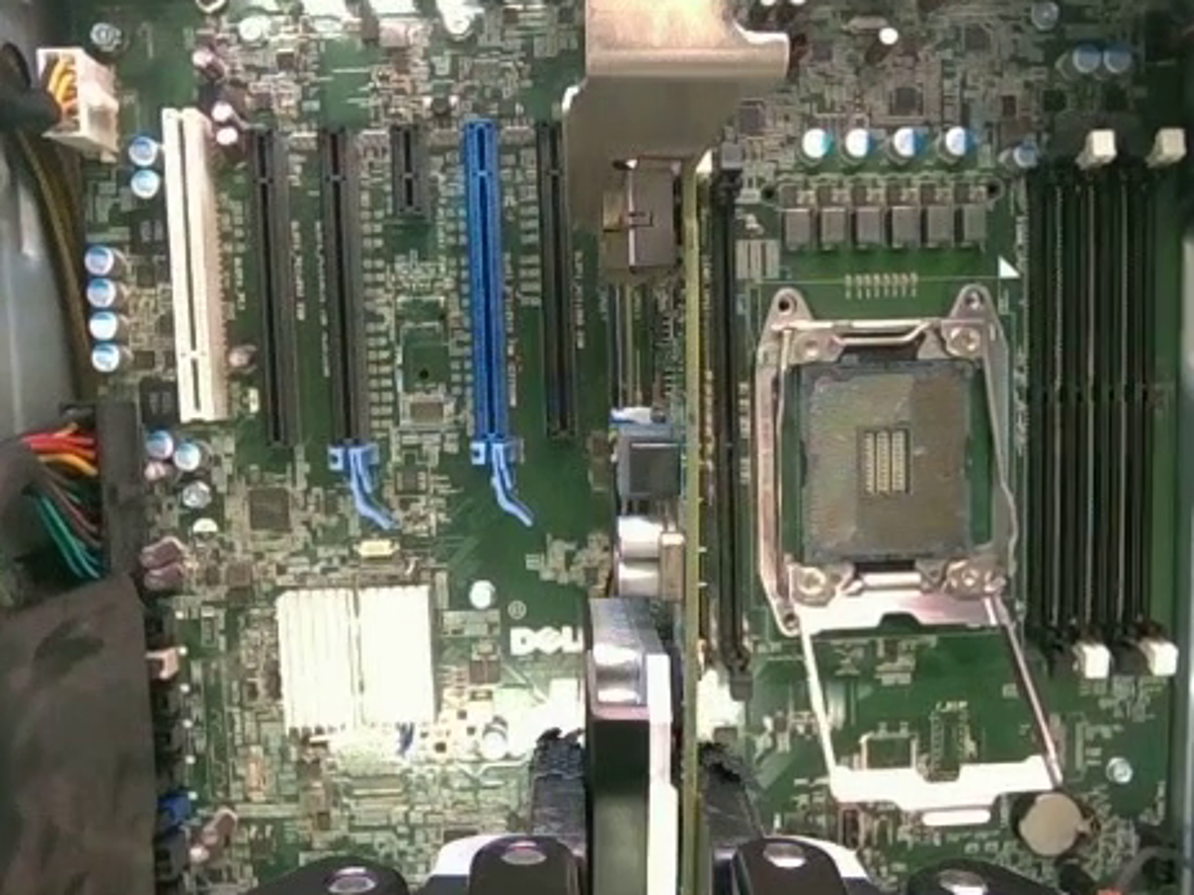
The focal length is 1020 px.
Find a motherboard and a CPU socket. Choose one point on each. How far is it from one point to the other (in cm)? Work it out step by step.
Motherboard: at (390, 364), depth ≈ 30.0 cm
CPU socket: at (883, 416), depth ≈ 30.4 cm
Difference in the image plane ≈ 14.7 cm
Depth difference = 30.4 - 30.0 = 0.4 cm
Straight-line distance = √(difference in the image plane² + depth difference²) = √(14.7² + 0.4²) = 14.7 cm
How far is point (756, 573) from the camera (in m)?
0.307
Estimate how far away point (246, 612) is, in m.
0.304
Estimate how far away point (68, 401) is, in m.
0.295
